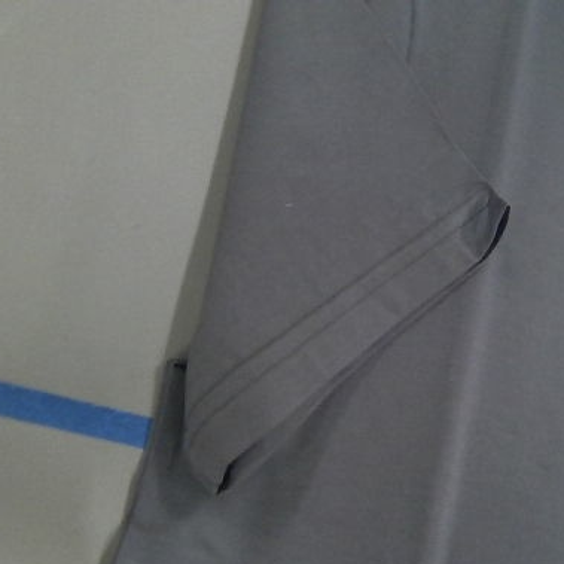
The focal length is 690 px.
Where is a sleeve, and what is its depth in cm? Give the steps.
Position in the image: (359, 215)
Edge pixels: (219, 231), (457, 283)
Span in the image = √((457 − 219)² + (283 − 231)²) = 244 px
Real span ≈ 9.4 cm
Distance = focal length × real span ÷ span in the image = 690 × 9.4 ÷ 244 = 26.6 cm
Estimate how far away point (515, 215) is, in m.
0.291
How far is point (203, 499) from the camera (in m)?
0.225
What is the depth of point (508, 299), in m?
0.284
